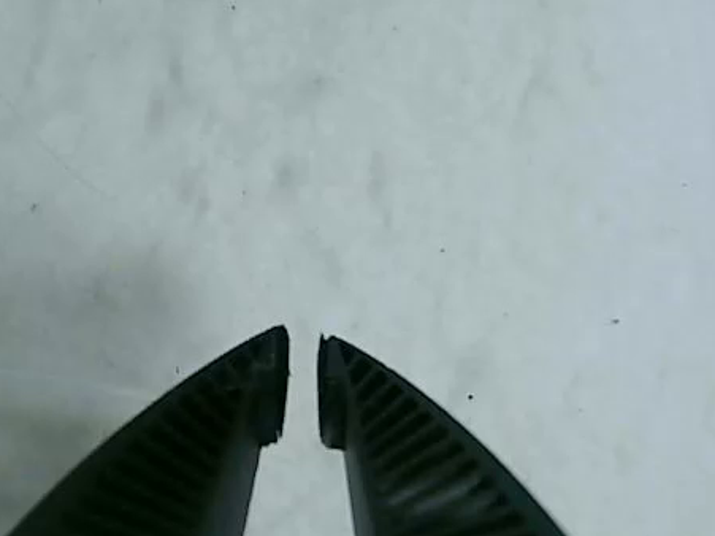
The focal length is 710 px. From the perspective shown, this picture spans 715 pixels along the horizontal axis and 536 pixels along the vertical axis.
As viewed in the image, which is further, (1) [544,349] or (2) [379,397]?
(1) [544,349]

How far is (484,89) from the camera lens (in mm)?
253

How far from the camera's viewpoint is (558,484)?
0.758 feet

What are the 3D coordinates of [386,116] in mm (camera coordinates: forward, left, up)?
(233, -9, 49)

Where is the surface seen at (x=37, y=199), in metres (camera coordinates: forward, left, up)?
(0.186, 0.084, 0.018)

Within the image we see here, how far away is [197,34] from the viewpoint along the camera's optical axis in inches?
8.36

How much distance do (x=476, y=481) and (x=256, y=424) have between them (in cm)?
4.0

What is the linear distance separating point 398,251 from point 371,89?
5.4 cm

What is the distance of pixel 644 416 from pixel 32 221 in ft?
0.669

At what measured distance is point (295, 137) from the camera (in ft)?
0.718

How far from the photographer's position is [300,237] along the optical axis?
21.3 centimetres

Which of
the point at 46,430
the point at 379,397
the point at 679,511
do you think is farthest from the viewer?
the point at 679,511

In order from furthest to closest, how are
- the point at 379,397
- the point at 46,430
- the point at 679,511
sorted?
the point at 679,511 → the point at 46,430 → the point at 379,397

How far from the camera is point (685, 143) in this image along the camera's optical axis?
0.955 feet

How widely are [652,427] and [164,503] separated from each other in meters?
0.201

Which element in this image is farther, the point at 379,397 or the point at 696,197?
the point at 696,197

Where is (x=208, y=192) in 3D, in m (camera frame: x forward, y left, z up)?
(0.205, 0.043, 0.022)

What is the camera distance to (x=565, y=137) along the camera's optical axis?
10.41 inches

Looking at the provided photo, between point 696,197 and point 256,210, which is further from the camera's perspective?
point 696,197

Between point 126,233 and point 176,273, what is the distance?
0.017 metres

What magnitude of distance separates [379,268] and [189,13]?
0.311 ft

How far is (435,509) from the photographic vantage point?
0.095 meters

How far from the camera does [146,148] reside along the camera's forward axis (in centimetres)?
20.0
